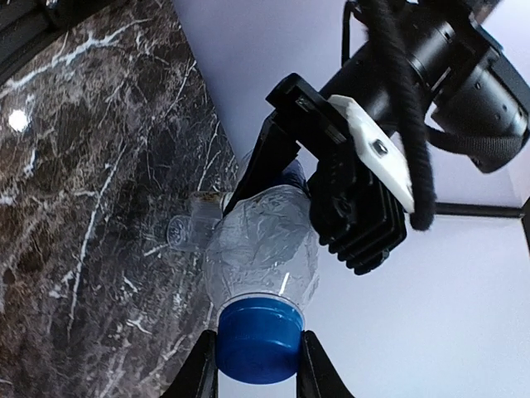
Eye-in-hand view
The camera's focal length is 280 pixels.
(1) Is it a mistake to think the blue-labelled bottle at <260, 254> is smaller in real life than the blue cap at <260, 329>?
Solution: yes
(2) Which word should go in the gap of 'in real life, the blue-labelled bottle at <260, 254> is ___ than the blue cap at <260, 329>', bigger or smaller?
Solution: bigger
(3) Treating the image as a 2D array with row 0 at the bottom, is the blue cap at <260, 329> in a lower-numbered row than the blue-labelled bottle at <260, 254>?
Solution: yes
